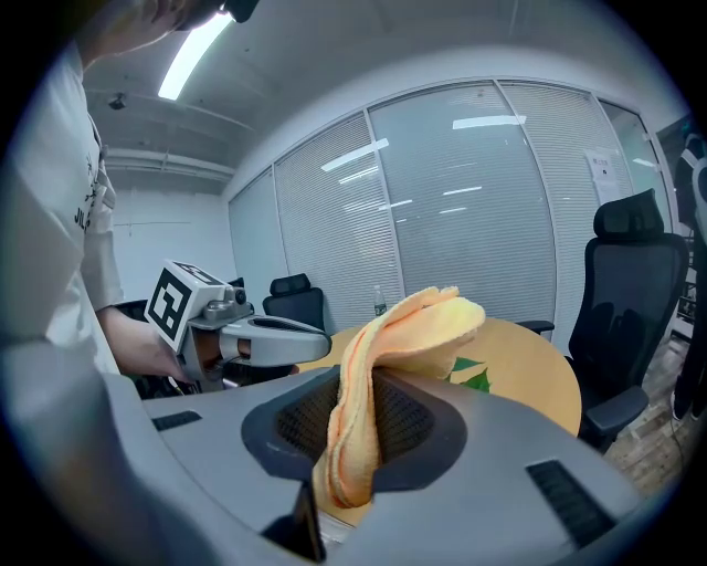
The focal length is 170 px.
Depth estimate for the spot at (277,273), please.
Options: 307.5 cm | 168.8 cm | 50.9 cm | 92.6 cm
168.8 cm
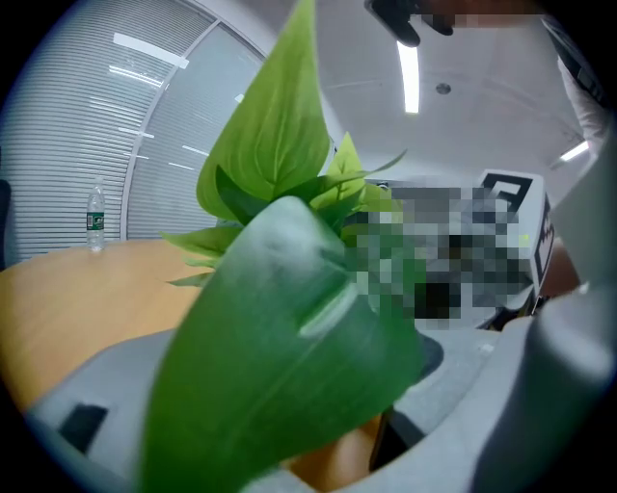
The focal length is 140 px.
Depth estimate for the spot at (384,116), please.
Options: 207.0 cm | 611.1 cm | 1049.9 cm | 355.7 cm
207.0 cm
